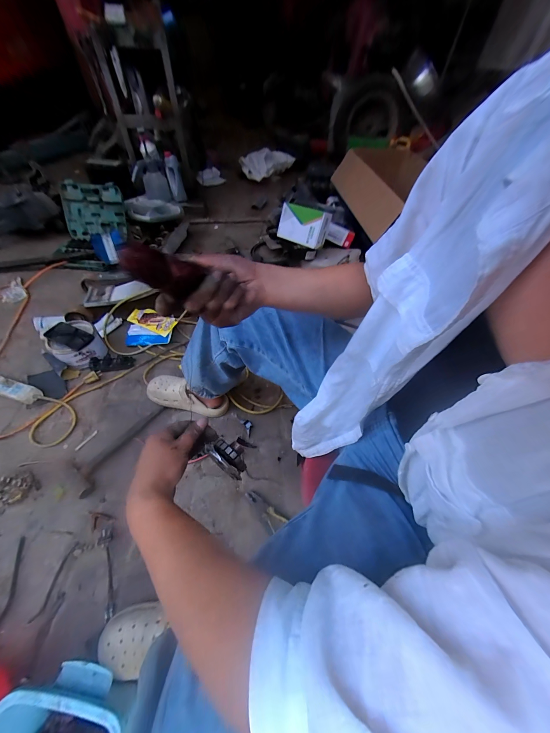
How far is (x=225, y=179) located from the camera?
6.663 ft

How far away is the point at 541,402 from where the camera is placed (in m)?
0.14

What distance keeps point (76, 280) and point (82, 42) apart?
5.303 ft

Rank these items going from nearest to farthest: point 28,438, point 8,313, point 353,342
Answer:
point 353,342, point 28,438, point 8,313

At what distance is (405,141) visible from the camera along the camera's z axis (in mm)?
1917

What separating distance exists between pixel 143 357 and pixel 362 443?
82.3cm

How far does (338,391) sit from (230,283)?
0.25m

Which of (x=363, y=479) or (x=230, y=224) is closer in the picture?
(x=363, y=479)

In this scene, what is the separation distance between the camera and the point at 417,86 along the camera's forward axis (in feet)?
6.08

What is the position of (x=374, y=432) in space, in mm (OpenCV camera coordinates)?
(158, 106, 410)

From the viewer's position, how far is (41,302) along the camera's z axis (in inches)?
43.18

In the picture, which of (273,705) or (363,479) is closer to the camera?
(273,705)

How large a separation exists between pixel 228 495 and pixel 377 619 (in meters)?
0.61

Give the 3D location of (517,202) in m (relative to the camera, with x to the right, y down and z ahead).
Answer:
(0.142, -0.096, 0.151)

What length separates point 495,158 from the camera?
0.20 m

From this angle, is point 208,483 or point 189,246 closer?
point 208,483

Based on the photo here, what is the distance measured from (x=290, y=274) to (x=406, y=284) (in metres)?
0.14

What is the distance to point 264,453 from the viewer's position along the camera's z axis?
0.76 metres

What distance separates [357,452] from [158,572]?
0.33 metres

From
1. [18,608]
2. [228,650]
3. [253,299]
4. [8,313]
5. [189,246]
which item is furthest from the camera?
[189,246]

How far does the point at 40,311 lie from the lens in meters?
1.07

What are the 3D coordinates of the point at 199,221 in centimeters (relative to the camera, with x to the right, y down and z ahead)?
(-44.9, -86.4, 152.7)

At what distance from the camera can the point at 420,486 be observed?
0.28 metres
